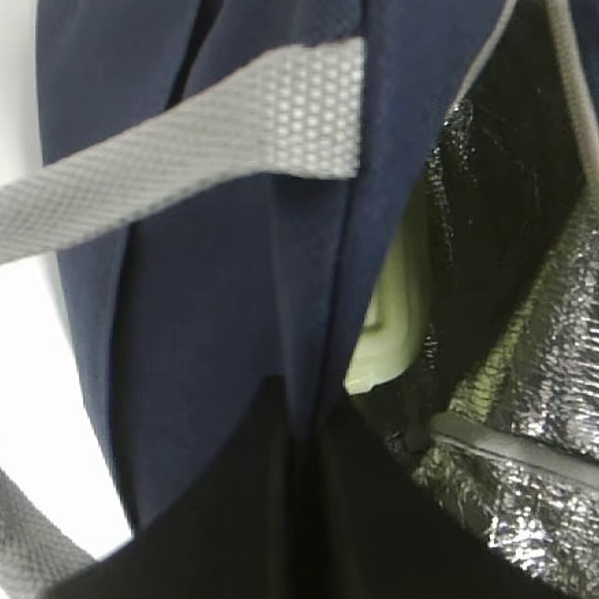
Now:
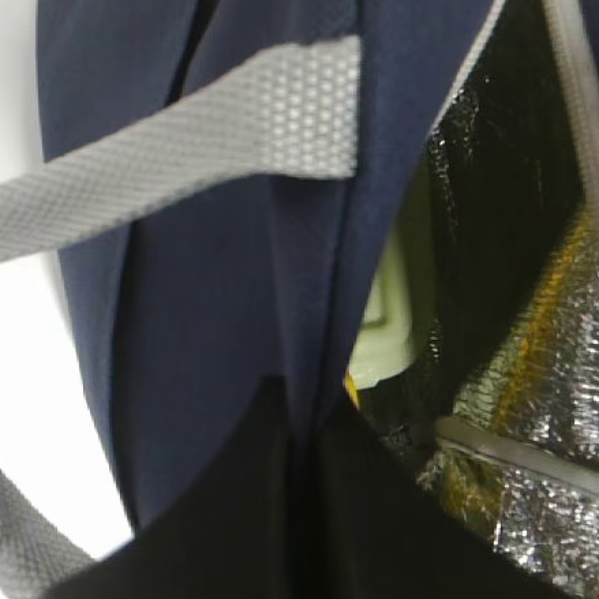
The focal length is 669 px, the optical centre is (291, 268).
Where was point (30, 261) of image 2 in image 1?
[30, 263]
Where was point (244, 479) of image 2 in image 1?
on the gripper
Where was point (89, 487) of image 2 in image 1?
[90, 488]
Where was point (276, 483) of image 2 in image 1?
on the gripper
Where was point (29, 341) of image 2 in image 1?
[30, 343]
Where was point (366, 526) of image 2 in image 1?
on the gripper
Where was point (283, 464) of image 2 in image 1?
on the gripper
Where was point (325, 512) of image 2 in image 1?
on the gripper
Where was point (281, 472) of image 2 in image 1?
on the gripper
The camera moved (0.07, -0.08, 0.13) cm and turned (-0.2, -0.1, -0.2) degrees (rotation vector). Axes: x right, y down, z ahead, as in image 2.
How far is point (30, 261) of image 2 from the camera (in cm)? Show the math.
In image 1: (30, 263)
Lens distortion: small
Corrected for the turn = (30, 263) rotated by (0.2, 0.1, 0.2) degrees = (31, 260)
Shift in x = 31 − 30 = 1 px, too small to triangulate
Depth ≈ 29.0 cm
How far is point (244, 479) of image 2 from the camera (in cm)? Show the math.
In image 1: it moves with the camera, so can't triangulate
Depth ≈ 8.2 cm
